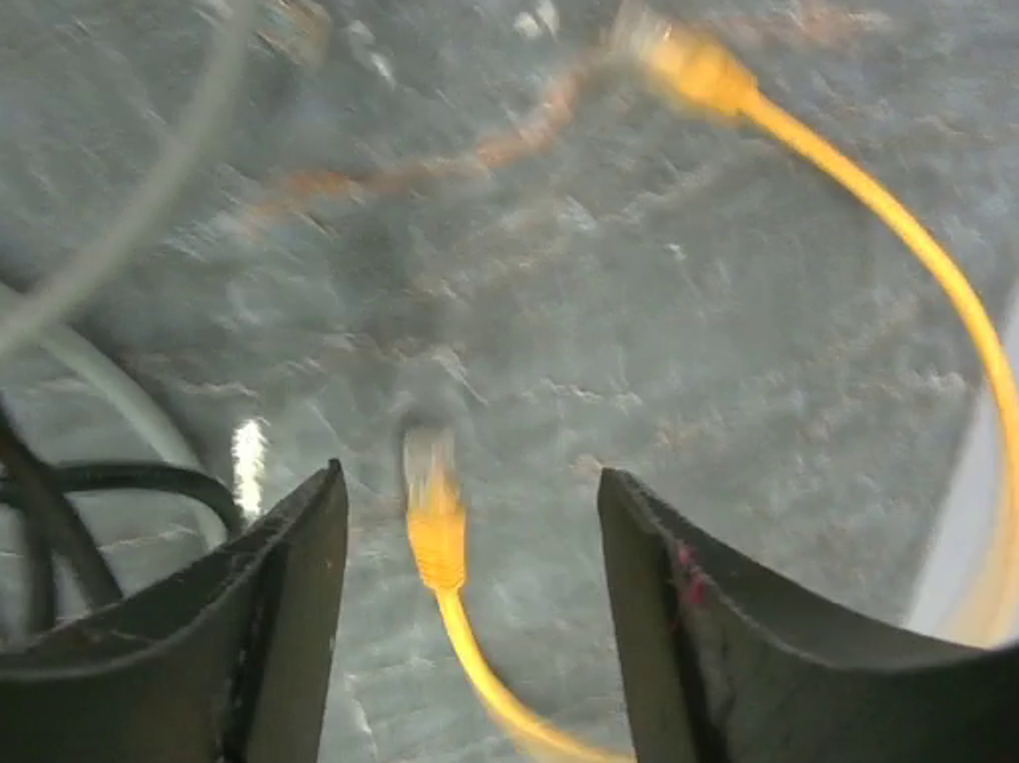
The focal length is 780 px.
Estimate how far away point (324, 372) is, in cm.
18.7
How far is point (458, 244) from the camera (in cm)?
18.9
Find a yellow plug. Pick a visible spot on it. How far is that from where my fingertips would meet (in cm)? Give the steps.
Where the fingertips would meet: pixel (473, 490), depth ≈ 14.9 cm
Yellow plug: pixel (684, 60), depth ≈ 19.3 cm
Ahead = object depth - fingertip depth = 19.3 - 14.9 = 4.4 cm
Right of the fingertips ≈ 5.2 cm
Down from the fingertips ≈ -10.0 cm
Total distance = sqrt(ahead^2 + right^2 + down^2) = sqrt(4.4^2 + 5.2^2 + (-10.0)^2) = 12.1 cm
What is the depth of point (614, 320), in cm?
21.0
